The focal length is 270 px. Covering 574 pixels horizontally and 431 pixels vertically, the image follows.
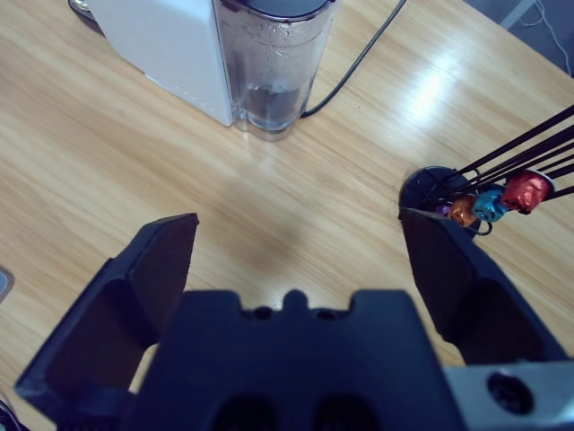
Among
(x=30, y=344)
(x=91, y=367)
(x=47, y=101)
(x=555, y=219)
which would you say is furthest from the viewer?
(x=555, y=219)

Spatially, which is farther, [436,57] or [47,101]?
[436,57]

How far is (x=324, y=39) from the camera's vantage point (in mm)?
223

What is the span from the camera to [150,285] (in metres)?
0.084

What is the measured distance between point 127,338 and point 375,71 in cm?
42.4

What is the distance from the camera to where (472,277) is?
76 mm

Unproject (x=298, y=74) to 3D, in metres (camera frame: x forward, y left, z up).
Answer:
(0.233, -0.003, 0.135)

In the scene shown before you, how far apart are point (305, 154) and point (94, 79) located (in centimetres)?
27.2

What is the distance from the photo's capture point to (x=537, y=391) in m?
0.045

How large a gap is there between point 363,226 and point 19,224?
38.4 centimetres

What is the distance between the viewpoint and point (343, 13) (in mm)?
388

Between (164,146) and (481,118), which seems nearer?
(164,146)

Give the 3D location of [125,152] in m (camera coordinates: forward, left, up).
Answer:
(0.307, 0.196, 0.088)

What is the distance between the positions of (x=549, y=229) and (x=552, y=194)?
0.727ft

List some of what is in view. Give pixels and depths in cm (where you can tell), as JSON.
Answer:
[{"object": "black cable", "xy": [360, 58]}, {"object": "capsule holder", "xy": [430, 189], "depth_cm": 34.0}]

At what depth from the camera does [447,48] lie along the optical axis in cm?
40.2

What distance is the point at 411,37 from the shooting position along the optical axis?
1.301 ft

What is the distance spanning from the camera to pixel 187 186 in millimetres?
310
